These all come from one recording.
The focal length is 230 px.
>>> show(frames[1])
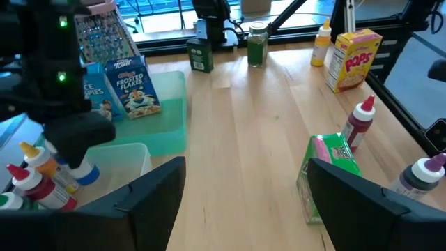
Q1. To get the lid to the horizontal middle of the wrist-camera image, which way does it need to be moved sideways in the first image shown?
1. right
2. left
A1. 2

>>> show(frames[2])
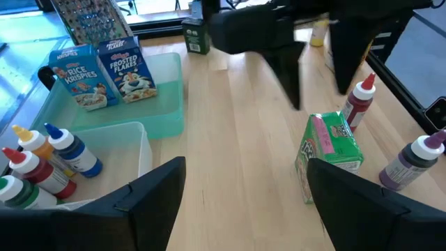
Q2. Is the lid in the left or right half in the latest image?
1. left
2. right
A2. 1

